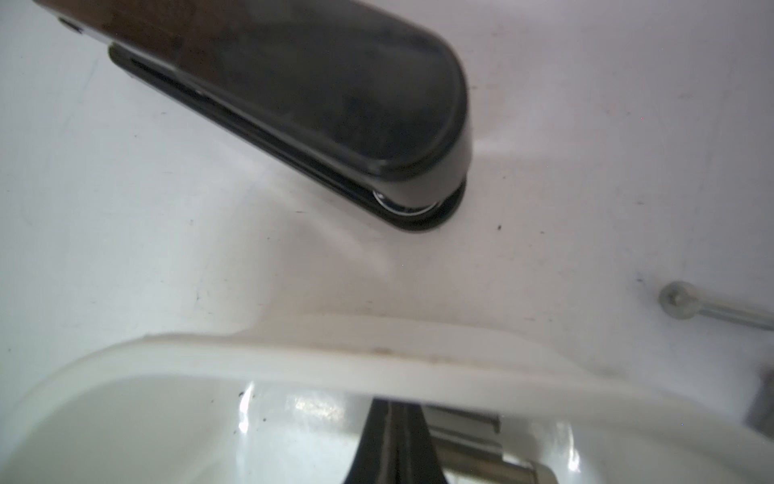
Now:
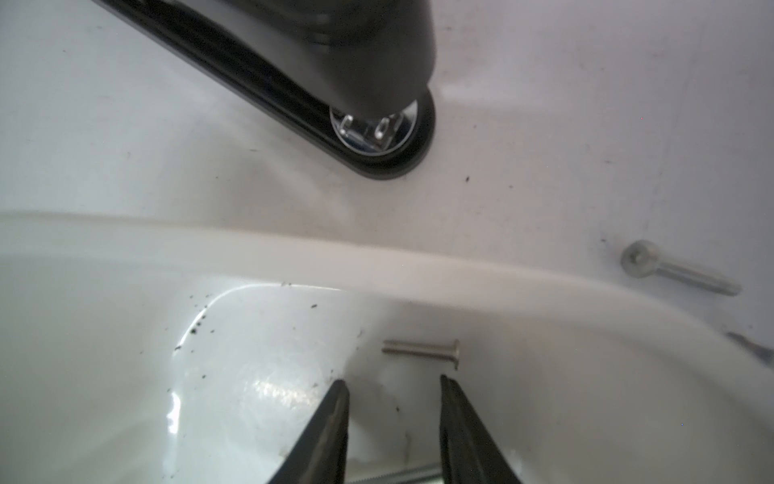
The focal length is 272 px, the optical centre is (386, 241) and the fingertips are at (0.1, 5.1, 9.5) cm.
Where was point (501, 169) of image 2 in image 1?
[532, 216]
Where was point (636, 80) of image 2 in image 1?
[664, 121]
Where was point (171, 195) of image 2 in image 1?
[229, 256]
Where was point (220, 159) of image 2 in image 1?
[271, 222]
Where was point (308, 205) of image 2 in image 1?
[350, 259]
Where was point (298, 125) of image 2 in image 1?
[342, 191]
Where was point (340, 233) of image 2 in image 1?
[382, 284]
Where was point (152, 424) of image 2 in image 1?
[224, 460]
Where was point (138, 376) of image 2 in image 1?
[210, 422]
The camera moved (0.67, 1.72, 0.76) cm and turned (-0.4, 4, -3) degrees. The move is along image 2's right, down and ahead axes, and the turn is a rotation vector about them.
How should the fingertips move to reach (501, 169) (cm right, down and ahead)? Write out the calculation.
In image 1: (532, 216)
Lens distortion: small
Corrected for the turn = (532, 216) rotated by (0.4, -4, 3) degrees = (510, 222)
Disparity in y = 222 - 169 = 53 px
Pixels from centre = 222 - 241 = -19 px
Depth = (focal length * move down - pixels from centre * move ahead) / disparity = (272 * 1.72 - (-19) * 0.76) / 53 = (467.84 - (-14.44)) / 53 = 482.28 / 53 = 9.1 cm
Right of the camera ≈ 3.9 cm
Down from the camera ≈ -2.2 cm
From the fingertips = (right, down, depth) - fingertips = (3.9, -2.2, 9.1) - (0.1, 5.1, 9.5) = (3.8, -7.3, -0.4) cm
Between the fingers? no
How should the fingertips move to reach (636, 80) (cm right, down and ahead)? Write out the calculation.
In image 1: (664, 121)
Lens distortion: small
Corrected for the turn = (664, 121) rotated by (0.4, -4, 3) degrees = (634, 140)
Disparity in y = 140 - 80 = 60 px
Pixels from centre = 140 - 241 = -101 px
Depth = (focal length * move down - pixels from centre * move ahead) / disparity = (272 * 1.72 - (-101) * 0.76) / 60 = (467.84 - (-76.76)) / 60 = 544.6 / 60 = 9.1 cm
Right of the camera ≈ 8.4 cm
Down from the camera ≈ -5.0 cm
From the fingertips = (right, down, depth) - fingertips = (8.4, -5.0, 9.1) - (0.1, 5.1, 9.5) = (8.3, -10.1, -0.4) cm
Between the fingers? no
